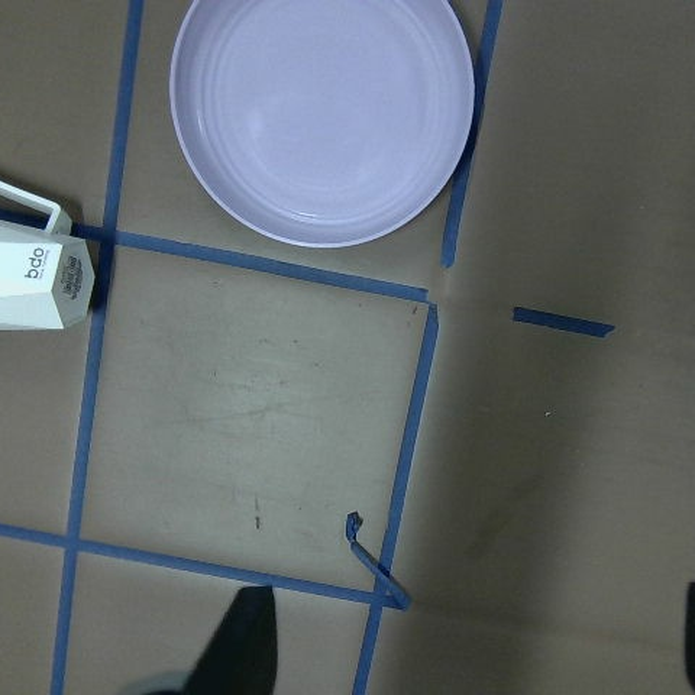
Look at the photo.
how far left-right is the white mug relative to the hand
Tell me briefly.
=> Should be 26.8cm left.
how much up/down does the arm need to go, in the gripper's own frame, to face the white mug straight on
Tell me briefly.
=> Go 7.7cm up.
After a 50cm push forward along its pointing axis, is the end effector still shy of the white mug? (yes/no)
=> No.
